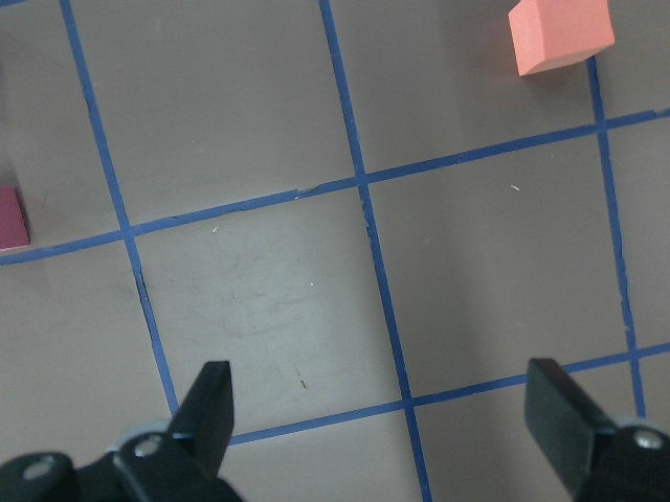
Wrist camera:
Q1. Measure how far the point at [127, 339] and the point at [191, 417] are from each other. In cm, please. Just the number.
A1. 44.0

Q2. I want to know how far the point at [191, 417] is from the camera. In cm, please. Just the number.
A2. 11.1

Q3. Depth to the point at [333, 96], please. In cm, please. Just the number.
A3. 47.4

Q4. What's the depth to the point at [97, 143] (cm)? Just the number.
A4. 47.8

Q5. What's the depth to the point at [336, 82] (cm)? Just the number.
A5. 47.2

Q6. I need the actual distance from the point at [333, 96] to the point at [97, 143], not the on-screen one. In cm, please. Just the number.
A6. 23.5

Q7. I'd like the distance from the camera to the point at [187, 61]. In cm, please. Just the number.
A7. 46.8

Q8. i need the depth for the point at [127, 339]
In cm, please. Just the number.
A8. 50.5

